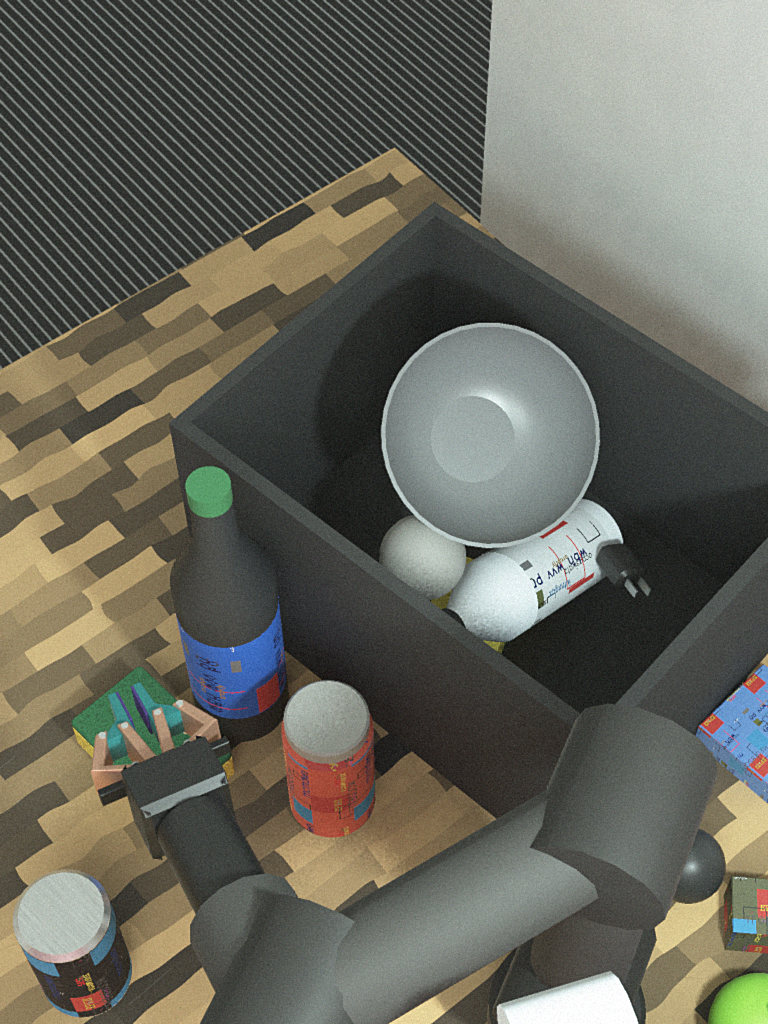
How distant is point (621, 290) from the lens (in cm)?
180.1

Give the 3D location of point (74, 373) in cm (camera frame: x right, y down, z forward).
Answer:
(-28.4, -12.7, 158.7)

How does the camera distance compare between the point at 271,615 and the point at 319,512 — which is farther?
the point at 319,512

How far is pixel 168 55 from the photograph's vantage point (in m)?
2.80

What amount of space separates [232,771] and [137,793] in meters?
0.33

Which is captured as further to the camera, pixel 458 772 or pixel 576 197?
pixel 576 197

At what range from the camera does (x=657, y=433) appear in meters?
1.38

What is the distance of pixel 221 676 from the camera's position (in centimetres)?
128.7

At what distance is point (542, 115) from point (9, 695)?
31.38 inches

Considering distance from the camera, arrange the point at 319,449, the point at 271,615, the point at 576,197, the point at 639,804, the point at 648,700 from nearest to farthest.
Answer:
the point at 639,804, the point at 648,700, the point at 271,615, the point at 319,449, the point at 576,197

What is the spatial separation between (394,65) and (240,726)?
1684mm

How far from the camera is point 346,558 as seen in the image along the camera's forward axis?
1.21 metres

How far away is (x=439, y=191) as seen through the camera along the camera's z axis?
1.71 m

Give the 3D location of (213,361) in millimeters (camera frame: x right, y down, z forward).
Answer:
(-157, -139, 1594)

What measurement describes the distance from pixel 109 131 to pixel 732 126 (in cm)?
142.0

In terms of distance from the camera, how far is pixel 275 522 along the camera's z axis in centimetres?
126.0

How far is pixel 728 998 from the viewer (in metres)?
1.20
